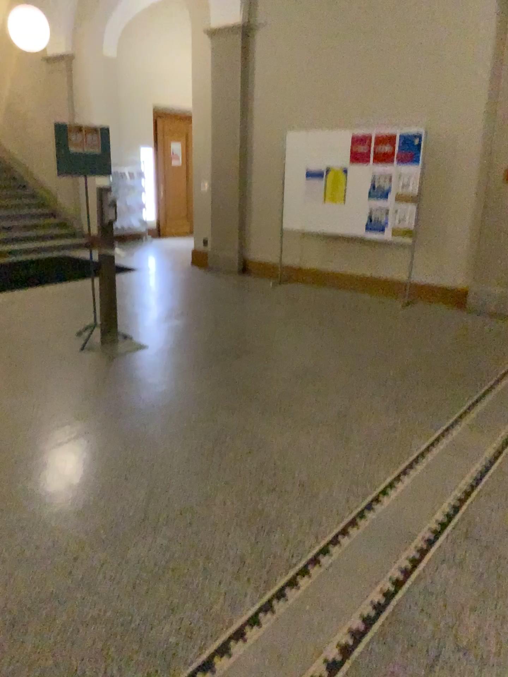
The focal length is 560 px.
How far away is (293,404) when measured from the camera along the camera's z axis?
12.8 ft

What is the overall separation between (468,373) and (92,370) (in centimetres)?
302

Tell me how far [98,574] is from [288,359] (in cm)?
283

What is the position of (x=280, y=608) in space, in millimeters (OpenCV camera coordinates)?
(100, 1012, 2059)

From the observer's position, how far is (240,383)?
4262 mm

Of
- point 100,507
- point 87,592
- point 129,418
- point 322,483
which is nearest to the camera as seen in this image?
point 87,592

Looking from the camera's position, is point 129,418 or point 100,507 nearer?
point 100,507

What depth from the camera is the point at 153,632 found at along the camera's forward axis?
6.35 ft

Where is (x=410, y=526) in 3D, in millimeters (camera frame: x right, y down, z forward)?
(719, 893, 2580)

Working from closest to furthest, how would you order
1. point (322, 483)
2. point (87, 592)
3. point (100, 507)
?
point (87, 592) < point (100, 507) < point (322, 483)

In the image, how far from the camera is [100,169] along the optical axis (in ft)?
15.4

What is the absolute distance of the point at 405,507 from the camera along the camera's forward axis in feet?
8.93

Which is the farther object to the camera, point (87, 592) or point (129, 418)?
point (129, 418)

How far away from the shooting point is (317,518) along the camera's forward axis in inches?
103

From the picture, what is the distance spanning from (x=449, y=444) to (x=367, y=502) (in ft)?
2.85

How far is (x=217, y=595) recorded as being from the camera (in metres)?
2.12

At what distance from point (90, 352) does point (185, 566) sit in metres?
2.89

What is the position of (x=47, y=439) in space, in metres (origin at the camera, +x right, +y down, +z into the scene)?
(-1.20, 0.63, 3.29)

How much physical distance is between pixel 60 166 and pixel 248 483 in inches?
123

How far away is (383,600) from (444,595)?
9.7 inches

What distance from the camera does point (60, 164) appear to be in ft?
15.1

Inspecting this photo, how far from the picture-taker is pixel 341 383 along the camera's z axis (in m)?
4.31
